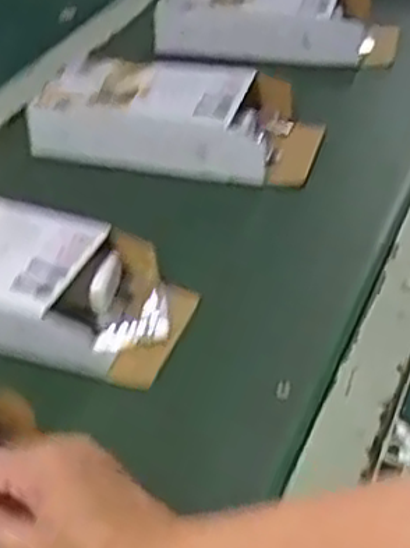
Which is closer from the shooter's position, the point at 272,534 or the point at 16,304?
the point at 272,534

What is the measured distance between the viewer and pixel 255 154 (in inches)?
29.87

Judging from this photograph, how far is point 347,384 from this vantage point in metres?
0.558

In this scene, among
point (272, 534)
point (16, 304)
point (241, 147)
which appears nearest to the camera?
point (272, 534)

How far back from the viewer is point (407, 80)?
0.921 m

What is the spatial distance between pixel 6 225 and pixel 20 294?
0.074 metres

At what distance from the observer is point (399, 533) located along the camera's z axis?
0.344m

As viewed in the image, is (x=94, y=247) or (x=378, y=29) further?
(x=378, y=29)

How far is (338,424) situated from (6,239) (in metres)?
0.260

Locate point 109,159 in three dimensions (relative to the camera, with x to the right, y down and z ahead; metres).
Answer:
(-0.084, -0.101, 0.774)

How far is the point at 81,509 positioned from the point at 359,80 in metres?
0.624

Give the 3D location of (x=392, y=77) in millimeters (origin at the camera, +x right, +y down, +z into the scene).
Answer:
(195, -205, 922)

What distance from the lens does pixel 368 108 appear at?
2.989ft

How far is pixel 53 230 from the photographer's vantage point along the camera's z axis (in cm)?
62.7

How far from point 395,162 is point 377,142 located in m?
0.027

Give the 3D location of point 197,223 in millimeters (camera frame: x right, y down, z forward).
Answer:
(-7, -44, 777)

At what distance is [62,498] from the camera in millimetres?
423

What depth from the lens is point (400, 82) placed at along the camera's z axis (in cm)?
92.0

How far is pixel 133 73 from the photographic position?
2.649 ft

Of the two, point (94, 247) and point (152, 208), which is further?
point (152, 208)

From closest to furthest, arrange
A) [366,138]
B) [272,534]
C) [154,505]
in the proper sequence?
[272,534] < [154,505] < [366,138]

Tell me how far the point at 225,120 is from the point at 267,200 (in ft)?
0.256

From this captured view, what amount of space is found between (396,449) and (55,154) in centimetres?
41.8
